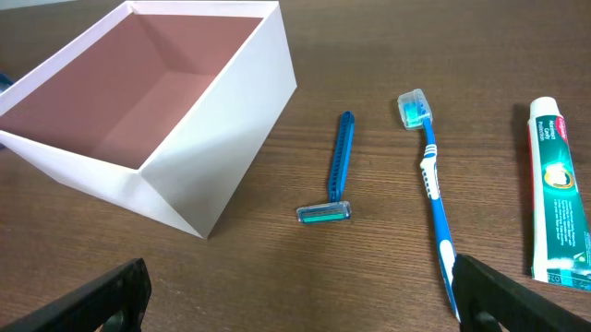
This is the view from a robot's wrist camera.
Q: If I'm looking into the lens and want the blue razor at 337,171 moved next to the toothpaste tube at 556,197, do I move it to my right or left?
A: left
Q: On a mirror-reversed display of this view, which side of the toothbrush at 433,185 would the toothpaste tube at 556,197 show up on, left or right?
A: left
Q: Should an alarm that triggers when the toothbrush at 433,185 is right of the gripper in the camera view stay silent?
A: no
